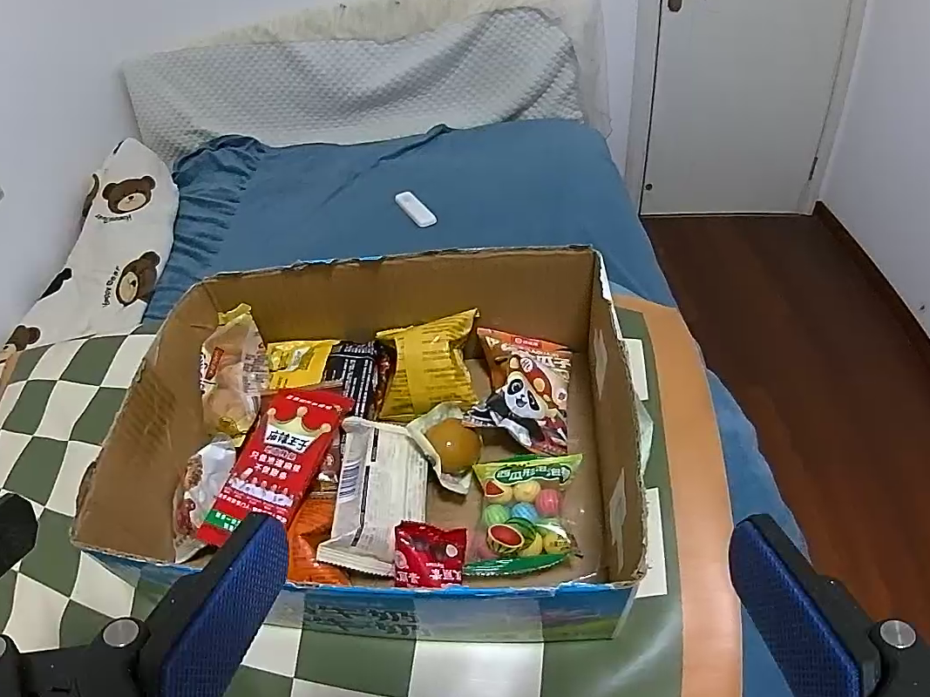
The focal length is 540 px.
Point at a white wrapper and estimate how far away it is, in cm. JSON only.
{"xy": [376, 495], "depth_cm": 31.8}
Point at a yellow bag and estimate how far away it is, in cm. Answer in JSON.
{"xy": [428, 365], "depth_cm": 38.8}
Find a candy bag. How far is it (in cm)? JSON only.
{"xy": [525, 509], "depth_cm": 31.9}
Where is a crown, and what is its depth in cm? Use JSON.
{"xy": [286, 416], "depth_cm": 35.0}
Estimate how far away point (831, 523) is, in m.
1.123
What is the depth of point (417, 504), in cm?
33.0
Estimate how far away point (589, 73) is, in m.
1.463
